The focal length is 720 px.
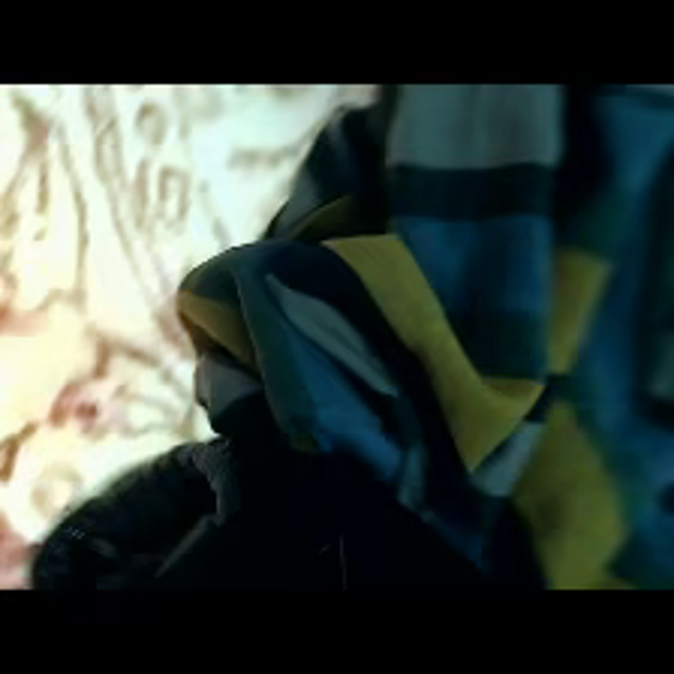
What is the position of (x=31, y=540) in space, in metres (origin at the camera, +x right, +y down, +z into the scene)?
(-0.082, 0.056, 0.210)

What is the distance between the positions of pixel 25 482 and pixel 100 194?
0.291 ft

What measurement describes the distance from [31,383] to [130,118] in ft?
0.281

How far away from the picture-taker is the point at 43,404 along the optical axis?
0.696 ft

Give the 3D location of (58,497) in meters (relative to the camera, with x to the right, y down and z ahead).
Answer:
(-0.076, 0.044, 0.215)

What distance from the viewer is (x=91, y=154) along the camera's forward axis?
0.215m

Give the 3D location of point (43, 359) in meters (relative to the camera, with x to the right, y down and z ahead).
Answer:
(-0.079, 0.003, 0.212)

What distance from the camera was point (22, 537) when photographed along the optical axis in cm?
20.9

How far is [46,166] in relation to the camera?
20.6 cm

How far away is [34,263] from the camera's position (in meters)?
0.209

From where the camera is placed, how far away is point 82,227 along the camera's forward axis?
8.56 inches

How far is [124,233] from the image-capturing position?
0.227 meters

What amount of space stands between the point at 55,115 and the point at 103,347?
0.226 feet

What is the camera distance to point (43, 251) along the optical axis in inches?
8.27

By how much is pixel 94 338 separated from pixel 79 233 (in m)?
0.032

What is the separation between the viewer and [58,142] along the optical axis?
20.8 centimetres

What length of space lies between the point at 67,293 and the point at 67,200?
0.090 ft
